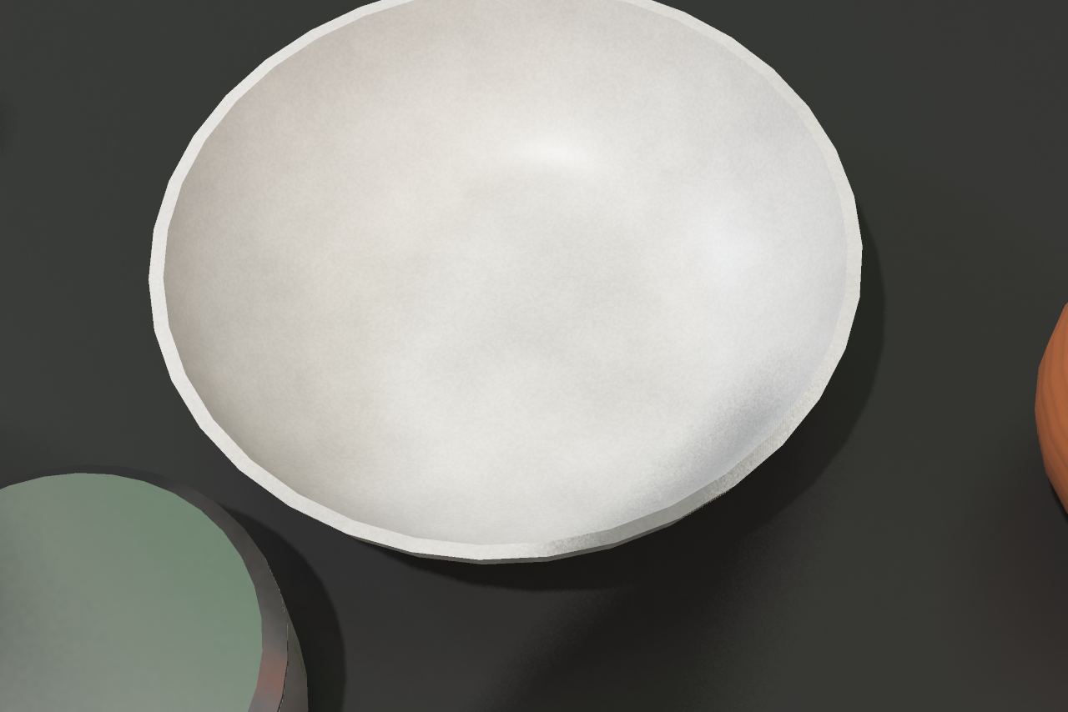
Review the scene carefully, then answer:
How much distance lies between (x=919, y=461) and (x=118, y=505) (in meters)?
0.167

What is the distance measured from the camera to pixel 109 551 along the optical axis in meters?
0.333

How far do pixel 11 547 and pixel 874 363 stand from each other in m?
0.187

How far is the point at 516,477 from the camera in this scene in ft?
1.224

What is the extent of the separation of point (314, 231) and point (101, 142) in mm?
68

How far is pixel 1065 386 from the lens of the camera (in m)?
0.332

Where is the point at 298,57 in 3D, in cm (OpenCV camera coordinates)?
(-5.3, -6.7, 39.5)

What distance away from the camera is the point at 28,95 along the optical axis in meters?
0.440

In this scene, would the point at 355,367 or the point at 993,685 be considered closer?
the point at 993,685

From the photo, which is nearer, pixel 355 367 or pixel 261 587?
pixel 261 587

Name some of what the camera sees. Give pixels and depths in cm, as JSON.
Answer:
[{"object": "bowl", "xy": [505, 273], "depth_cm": 40.2}]

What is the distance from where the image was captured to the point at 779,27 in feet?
1.457

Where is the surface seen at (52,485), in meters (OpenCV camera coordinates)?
(-0.093, 0.025, 0.341)

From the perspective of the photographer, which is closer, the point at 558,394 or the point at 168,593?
the point at 168,593

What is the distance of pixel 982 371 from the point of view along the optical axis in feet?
1.273

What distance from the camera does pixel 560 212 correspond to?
0.410 metres

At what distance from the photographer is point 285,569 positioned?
36.8cm

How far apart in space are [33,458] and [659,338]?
5.51 inches
